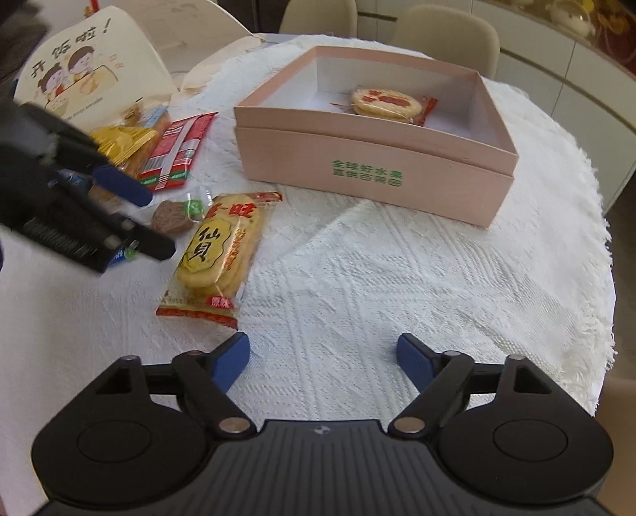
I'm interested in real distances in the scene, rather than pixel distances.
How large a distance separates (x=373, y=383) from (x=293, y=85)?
11.03 inches

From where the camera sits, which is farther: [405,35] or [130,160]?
[405,35]

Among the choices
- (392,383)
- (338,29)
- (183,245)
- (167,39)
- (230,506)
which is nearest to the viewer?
(230,506)

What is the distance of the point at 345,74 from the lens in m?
0.298

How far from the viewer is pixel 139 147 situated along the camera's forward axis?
0.222m

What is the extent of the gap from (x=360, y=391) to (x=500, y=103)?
45.4 cm

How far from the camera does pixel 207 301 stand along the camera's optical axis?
0.159m

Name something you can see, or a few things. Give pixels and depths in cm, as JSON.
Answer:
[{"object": "yellow rice-cracker pack", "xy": [216, 254], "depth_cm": 16.4}, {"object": "white tablecloth", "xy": [357, 278], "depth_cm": 18.2}]

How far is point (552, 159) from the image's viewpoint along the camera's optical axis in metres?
0.264

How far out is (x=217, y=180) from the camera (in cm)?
23.7

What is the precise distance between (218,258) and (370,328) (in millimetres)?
96

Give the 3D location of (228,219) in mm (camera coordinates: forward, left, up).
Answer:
(180, 60, 33)

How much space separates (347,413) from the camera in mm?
139

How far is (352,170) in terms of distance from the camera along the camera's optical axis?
7.86 inches

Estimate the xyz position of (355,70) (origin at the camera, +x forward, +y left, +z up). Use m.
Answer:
(0.292, -0.040, 0.239)

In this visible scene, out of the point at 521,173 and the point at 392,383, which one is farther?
the point at 521,173

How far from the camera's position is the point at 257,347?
0.159 metres

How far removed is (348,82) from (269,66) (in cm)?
18.7
